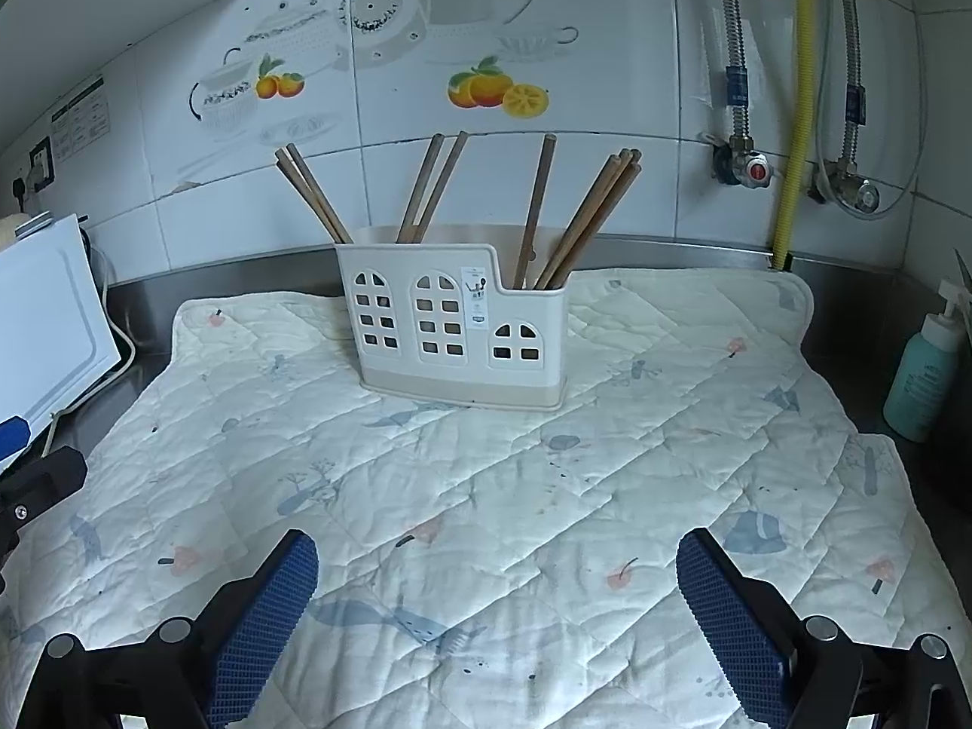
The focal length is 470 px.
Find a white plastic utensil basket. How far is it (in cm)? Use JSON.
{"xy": [438, 326], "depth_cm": 36.9}
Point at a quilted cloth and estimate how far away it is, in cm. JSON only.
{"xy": [496, 687], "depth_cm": 19.6}
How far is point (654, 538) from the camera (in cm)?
26.7
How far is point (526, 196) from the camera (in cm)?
44.1
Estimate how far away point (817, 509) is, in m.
0.262
